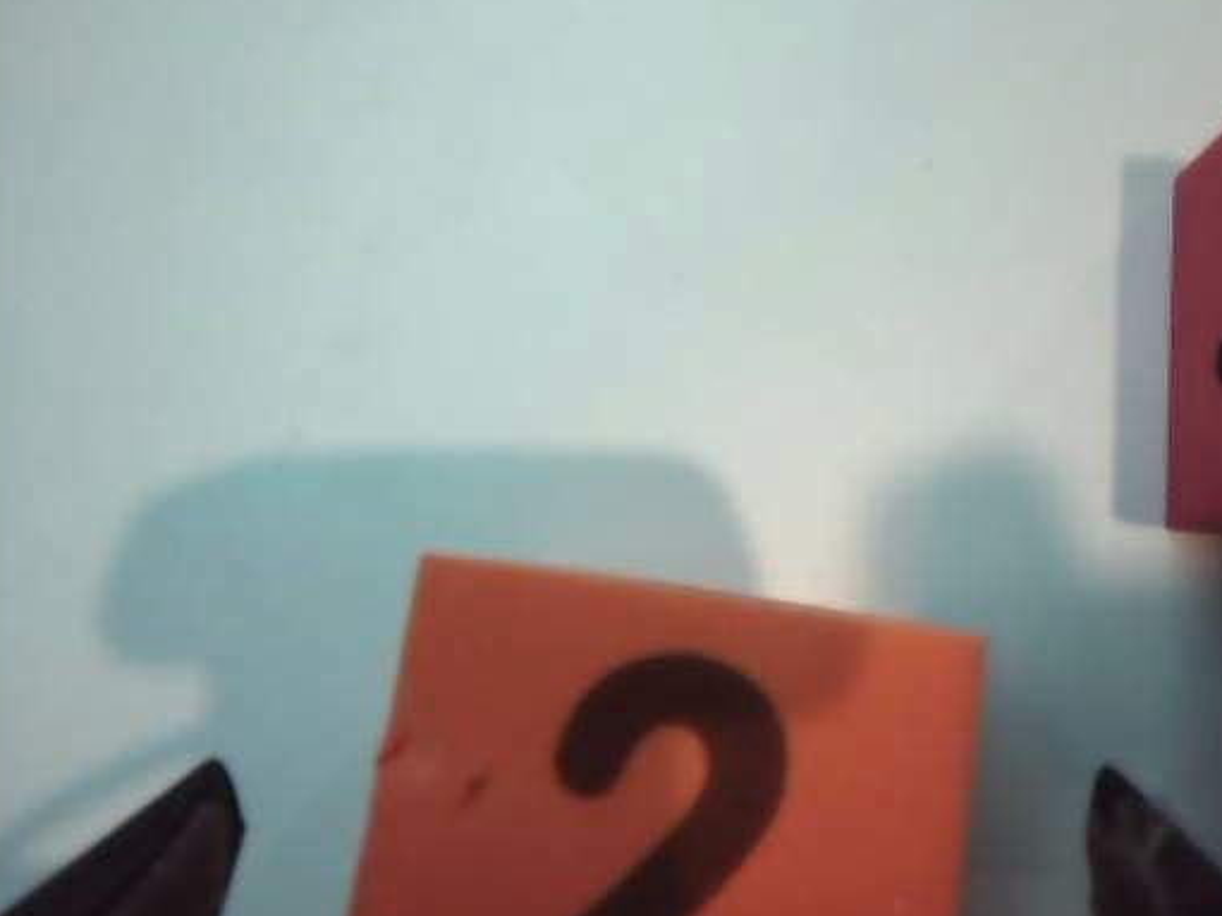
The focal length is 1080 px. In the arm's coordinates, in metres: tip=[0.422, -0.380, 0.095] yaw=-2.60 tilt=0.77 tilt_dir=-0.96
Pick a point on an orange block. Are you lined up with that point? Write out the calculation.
Orange block: pixel (627, 761)
Where the gripper would land if it went straight down: (655, 806)
Error right in the picture ≈ -0.001 m
Error up in the picture ≈ 0.004 m
Picture right, in the arm's axes = (cos(yaw), sin(yaw)) = (cos(-2.60), sin(-2.60)) = (-0.857, -0.516)
Picture up, in the arm's axes = (-sin(yaw), cos(yaw)) = (0.516, -0.857)
Move = error right * picture right + error up * picture up = -0.001 * (-0.857, -0.516) + 0.004 * (0.516, -0.857) = (0.003, -0.003) m
Target = tip + move = (0.422, -0.380) + (0.003, -0.003) = (0.425, -0.383) m
Distance to move = sqrt(0.003^2 + (-0.003)^2) = 0.004 m
Lined up (within 0.02 m)? 0.004 < 0.02, so yes
